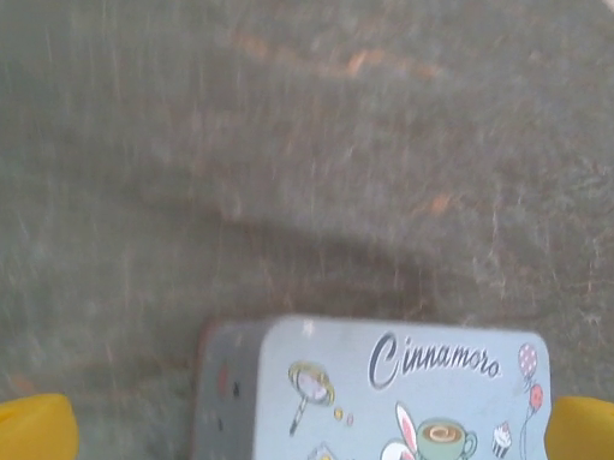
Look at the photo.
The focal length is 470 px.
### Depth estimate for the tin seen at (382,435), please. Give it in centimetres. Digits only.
18.7

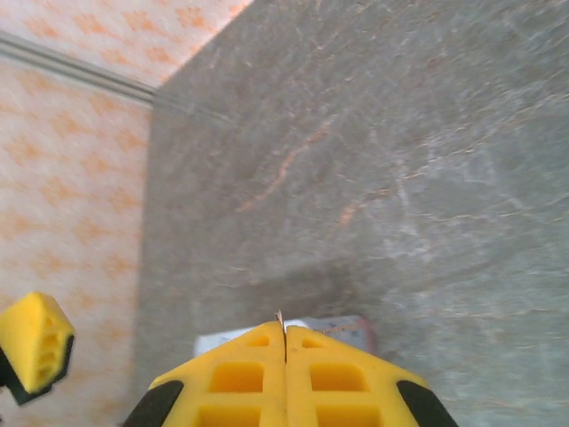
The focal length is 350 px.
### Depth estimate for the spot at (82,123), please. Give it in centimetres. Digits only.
73.2

